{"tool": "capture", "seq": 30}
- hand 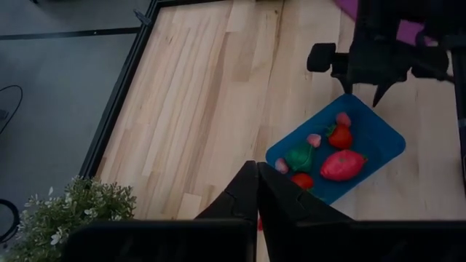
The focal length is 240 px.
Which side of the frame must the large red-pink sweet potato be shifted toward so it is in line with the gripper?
left

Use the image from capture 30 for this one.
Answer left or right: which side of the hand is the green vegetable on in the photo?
right

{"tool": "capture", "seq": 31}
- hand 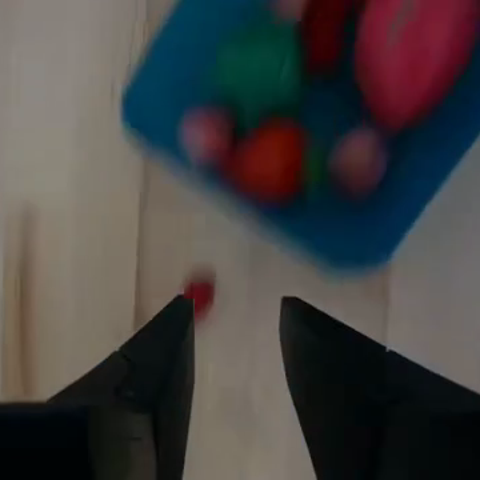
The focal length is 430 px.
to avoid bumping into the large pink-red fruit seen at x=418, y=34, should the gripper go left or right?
left

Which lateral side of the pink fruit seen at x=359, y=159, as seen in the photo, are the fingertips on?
left

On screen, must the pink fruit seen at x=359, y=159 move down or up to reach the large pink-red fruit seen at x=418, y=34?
up

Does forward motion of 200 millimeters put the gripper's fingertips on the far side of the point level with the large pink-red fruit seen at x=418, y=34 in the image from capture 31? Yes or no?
Yes

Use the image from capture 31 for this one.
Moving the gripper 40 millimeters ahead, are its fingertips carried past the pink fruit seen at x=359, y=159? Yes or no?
No

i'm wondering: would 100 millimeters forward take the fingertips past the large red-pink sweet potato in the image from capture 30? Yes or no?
No

